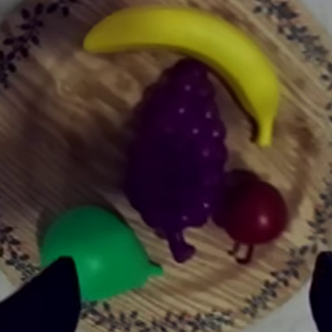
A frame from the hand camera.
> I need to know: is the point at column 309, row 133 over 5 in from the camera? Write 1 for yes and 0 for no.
1
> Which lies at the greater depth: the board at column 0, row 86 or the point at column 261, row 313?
The point at column 261, row 313
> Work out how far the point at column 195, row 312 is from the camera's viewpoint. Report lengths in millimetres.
319 mm
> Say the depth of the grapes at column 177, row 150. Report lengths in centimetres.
25.2 cm
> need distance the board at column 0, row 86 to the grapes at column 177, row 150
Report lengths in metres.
0.140 m
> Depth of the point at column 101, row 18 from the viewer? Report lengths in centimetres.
27.4 cm
